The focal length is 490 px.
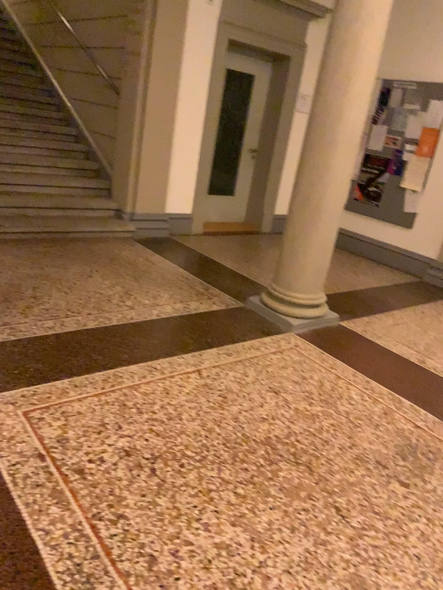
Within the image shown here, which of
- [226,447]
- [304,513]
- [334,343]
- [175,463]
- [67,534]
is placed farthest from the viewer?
[334,343]

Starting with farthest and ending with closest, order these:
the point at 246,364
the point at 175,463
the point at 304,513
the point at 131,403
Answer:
the point at 246,364 → the point at 131,403 → the point at 175,463 → the point at 304,513

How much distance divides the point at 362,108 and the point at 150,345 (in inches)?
82.1

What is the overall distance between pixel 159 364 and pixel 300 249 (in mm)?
1402

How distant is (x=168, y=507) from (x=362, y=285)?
3.62m

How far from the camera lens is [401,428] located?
259 centimetres

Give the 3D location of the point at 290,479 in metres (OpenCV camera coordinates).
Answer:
(0.29, 0.80, 2.07)

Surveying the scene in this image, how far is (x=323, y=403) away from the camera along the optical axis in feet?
8.87

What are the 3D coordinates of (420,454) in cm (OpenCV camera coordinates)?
(97, 81, 241)

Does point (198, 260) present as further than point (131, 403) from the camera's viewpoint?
Yes

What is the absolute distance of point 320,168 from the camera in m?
3.37

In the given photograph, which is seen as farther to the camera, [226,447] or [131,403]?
[131,403]

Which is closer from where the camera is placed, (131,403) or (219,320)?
(131,403)

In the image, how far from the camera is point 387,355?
348 centimetres

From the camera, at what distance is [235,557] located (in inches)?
65.2

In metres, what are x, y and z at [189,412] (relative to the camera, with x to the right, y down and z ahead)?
(-0.15, 0.61, 2.41)

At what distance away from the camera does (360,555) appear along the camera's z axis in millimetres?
1758

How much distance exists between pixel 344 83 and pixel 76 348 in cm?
237

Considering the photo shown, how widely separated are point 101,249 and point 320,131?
2388 millimetres

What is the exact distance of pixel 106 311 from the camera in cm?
337

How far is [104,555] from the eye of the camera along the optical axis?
158 centimetres

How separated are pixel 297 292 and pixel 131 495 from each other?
2194 millimetres

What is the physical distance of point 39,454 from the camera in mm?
1956
